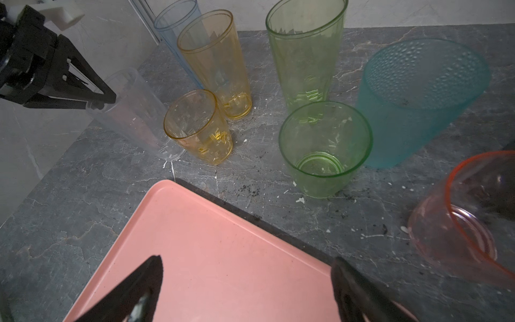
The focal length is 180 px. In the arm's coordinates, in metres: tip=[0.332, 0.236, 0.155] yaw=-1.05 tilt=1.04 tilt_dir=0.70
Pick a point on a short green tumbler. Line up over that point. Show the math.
Short green tumbler: at (312, 158)
Going straight down, the gripper lands at: (278, 272)
Error right in the image ≈ 0.062 m
Error up in the image ≈ 0.133 m
Image right, in the arm's axes = (cos(yaw), sin(yaw)) = (cos(-1.05), sin(-1.05)) = (0.498, -0.867)
Image up, in the arm's axes = (-sin(yaw), cos(yaw)) = (0.867, 0.498)
Move = error right × image right + error up × image up = 0.062 × (0.498, -0.867) + 0.133 × (0.867, 0.498) = (0.146, 0.012) m
Target = tip + move = (0.332, 0.236) + (0.146, 0.012) = (0.478, 0.248) m
Length of the move = √(0.146² + 0.012²) = 0.146 m
Already lined up (within 0.02 m)? 0.146 ≥ 0.02, so no
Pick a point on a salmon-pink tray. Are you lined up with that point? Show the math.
Salmon-pink tray: at (236, 275)
Going straight down, the gripper lands at: (278, 272)
Error right in the image ≈ -0.051 m
Error up in the image ≈ -0.003 m
Image right, in the arm's axes = (cos(yaw), sin(yaw)) = (cos(-1.05), sin(-1.05)) = (0.498, -0.867)
Image up, in the arm's axes = (-sin(yaw), cos(yaw)) = (0.867, 0.498)
Move = error right × image right + error up × image up = -0.051 × (0.498, -0.867) + (-0.003) × (0.867, 0.498) = (-0.028, 0.043) m
Target = tip + move = (0.332, 0.236) + (-0.028, 0.043) = (0.304, 0.279) m
Length of the move = √((-0.028)² + 0.043²) = 0.051 m
Lined up (within 0.02 m)? 0.051 ≥ 0.02, so no
